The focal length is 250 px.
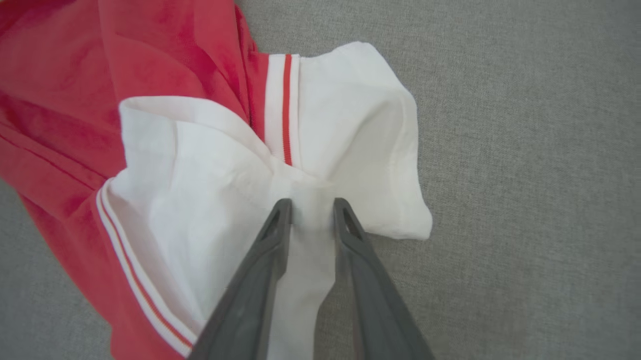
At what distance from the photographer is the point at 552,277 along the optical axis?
11.2 cm

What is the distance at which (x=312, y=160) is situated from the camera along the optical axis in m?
0.112

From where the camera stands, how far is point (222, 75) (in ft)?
0.409

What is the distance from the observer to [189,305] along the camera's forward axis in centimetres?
9.6

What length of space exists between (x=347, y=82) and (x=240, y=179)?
2.83 inches

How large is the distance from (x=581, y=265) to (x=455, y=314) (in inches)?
2.66

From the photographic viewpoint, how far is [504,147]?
12.9 centimetres

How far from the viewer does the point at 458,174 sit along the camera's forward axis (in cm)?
12.6

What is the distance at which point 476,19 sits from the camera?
15.8cm

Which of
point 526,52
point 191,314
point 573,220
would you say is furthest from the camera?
point 526,52

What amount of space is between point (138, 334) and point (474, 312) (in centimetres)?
15.0

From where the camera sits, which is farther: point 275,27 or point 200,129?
point 275,27

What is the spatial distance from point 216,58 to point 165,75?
0.087 ft

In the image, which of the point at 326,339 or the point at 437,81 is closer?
the point at 326,339

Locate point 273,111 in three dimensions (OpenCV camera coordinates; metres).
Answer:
(-0.023, -0.034, 0.122)

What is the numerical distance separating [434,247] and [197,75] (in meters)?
0.149

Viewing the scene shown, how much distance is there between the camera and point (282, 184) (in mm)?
106

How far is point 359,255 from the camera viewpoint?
0.072m

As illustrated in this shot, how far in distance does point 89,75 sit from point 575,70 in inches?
11.93

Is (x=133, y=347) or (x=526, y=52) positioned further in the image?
(x=526, y=52)

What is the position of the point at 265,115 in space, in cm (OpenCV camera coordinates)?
(-2.7, -3.2, 12.3)

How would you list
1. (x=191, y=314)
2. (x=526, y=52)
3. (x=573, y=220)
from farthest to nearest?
(x=526, y=52)
(x=573, y=220)
(x=191, y=314)

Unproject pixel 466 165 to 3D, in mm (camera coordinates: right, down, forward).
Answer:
(78, -7, 128)
